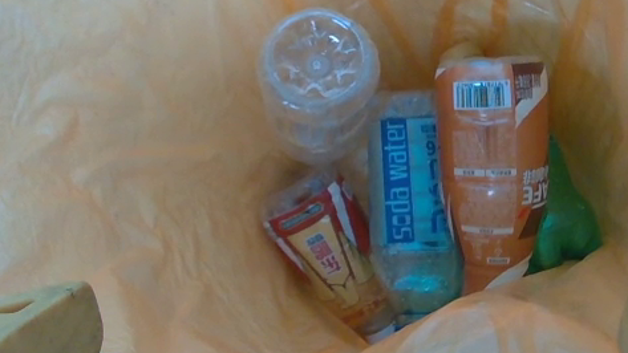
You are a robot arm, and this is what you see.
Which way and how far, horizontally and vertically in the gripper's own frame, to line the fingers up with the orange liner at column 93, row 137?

Left by 115 millimetres and down by 35 millimetres.

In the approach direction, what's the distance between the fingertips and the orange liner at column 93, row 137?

127 millimetres.

